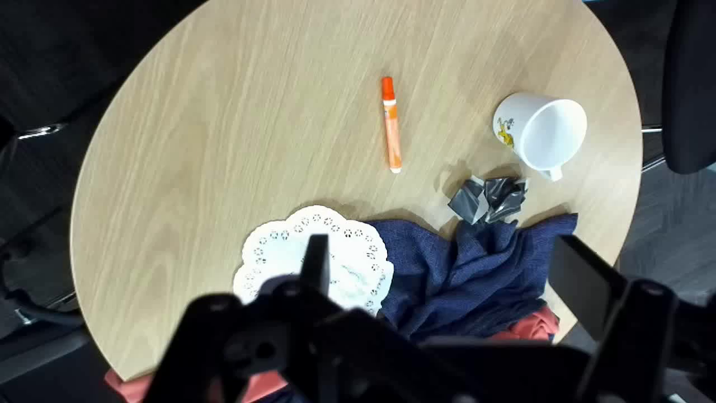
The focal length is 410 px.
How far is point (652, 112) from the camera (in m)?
1.615
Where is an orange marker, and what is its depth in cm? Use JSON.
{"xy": [391, 131], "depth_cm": 54.3}
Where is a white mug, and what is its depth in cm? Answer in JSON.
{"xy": [517, 123], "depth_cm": 52.3}
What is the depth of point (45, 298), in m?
1.354
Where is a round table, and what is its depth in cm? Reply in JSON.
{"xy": [184, 145], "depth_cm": 49.9}
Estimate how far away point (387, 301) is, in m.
0.650
